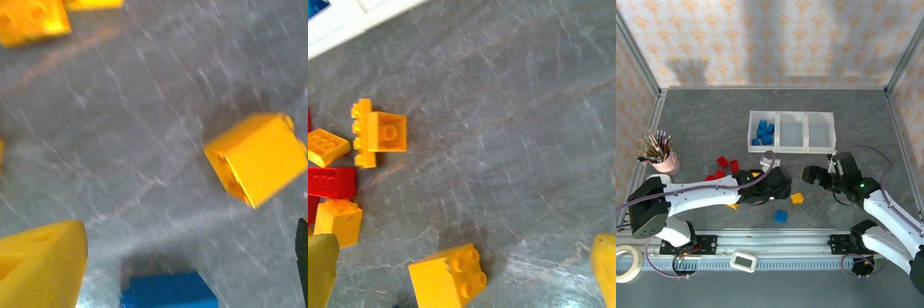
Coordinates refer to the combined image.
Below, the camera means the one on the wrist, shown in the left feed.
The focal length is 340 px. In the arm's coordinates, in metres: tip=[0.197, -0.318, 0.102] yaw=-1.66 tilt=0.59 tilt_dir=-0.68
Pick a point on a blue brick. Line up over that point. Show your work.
Blue brick: pixel (168, 294)
Going straight down, the gripper lands at: (131, 180)
Gap right in the image ≈ 0.014 m
Gap up in the image ≈ -0.054 m
Image right, in the arm's axes = (cos(yaw), sin(yaw)) = (cos(-1.66), sin(-1.66)) = (-0.089, -0.996)
Image up, in the arm's axes = (-sin(yaw), cos(yaw)) = (0.996, -0.089)
Move = gap right × image right + gap up × image up = 0.014 × (-0.089, -0.996) + (-0.054) × (0.996, -0.089) = (-0.055, -0.009) m
New position = tip + move = (0.197, -0.318) + (-0.055, -0.009) = (0.142, -0.327) m
Length of the move = √((-0.055)² + (-0.009)²) = 0.056 m
Lined up to begin with (within 0.02 m)? 0.056 ≥ 0.02, so no
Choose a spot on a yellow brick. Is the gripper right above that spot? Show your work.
Yellow brick: pixel (257, 159)
Going straight down, the gripper lands at: (131, 180)
Gap right in the image ≈ 0.057 m
Gap up in the image ≈ 0.011 m
Image right, in the arm's axes = (cos(yaw), sin(yaw)) = (cos(-1.66), sin(-1.66)) = (-0.089, -0.996)
Image up, in the arm's axes = (-sin(yaw), cos(yaw)) = (0.996, -0.089)
Move = gap right × image right + gap up × image up = 0.057 × (-0.089, -0.996) + 0.011 × (0.996, -0.089) = (0.006, -0.058) m
New position = tip + move = (0.197, -0.318) + (0.006, -0.058) = (0.203, -0.376) m
Length of the move = √(0.006² + (-0.058)²) = 0.058 m
Lined up (within 0.02 m)? 0.058 ≥ 0.02, so no
